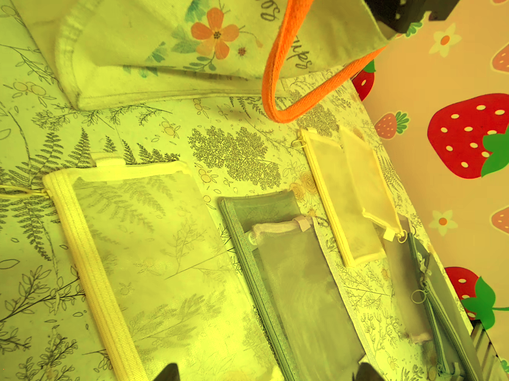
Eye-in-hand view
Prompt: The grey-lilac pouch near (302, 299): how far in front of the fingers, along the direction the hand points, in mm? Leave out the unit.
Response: 166

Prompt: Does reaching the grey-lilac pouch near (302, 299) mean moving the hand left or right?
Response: right

